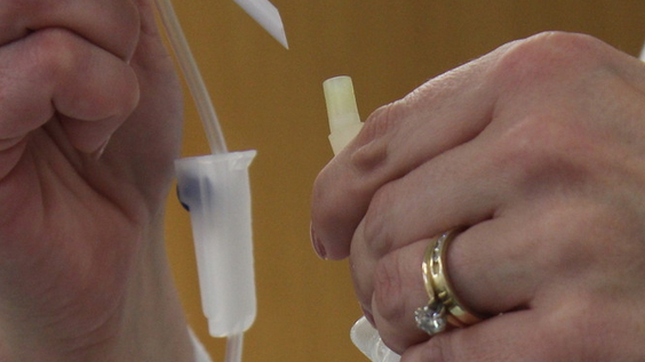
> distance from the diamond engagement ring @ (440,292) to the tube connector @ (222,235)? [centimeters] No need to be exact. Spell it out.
nine centimetres
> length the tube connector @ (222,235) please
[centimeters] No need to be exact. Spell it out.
four centimetres
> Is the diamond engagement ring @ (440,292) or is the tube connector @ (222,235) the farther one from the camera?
the tube connector
